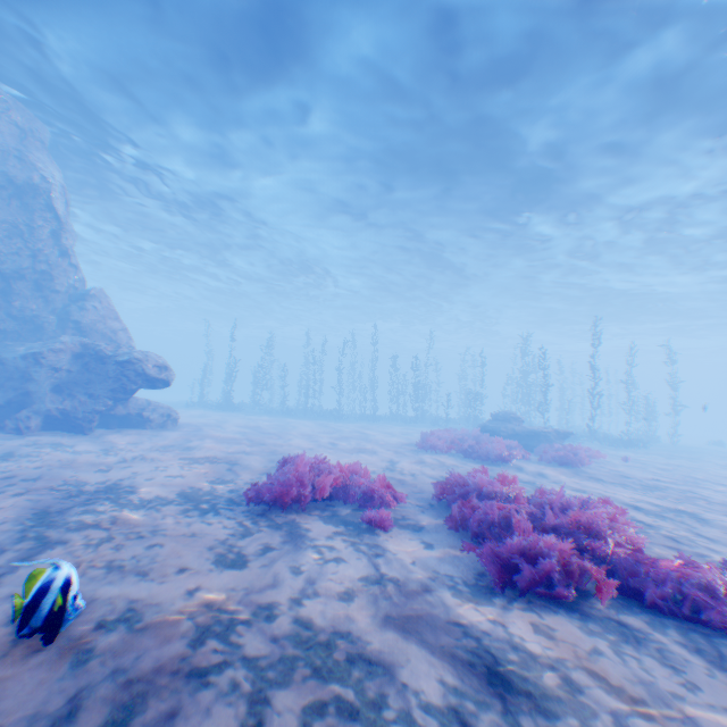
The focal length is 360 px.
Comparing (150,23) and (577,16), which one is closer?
(577,16)

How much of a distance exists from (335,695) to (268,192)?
71.8 feet

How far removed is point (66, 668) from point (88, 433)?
11860 millimetres

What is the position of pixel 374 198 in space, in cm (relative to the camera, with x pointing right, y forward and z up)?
(59, 1991, 905)

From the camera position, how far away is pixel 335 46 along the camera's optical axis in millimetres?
11391

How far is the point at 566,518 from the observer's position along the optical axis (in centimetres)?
464

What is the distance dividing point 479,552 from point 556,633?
2.98 feet

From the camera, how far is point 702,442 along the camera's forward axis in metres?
34.0

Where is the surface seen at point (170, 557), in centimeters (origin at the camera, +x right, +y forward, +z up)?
(-208, 392, -209)

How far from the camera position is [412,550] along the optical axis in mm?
4543

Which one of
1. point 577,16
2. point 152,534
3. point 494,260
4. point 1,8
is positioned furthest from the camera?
point 494,260

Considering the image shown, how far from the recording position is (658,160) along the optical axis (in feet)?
50.5

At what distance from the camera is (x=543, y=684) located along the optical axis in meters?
2.48

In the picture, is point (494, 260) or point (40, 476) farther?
point (494, 260)

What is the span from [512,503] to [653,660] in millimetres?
2314

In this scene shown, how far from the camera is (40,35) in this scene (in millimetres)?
11797

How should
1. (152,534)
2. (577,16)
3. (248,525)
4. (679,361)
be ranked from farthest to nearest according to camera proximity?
(679,361), (577,16), (248,525), (152,534)

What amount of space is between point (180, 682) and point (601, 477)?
11.9 metres

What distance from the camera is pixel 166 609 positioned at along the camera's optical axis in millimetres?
3023

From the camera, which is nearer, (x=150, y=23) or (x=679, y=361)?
(x=150, y=23)

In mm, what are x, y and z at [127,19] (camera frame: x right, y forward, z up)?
(-7168, 11055, 10450)

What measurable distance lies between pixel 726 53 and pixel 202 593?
18.2 m

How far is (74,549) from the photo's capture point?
3.97m
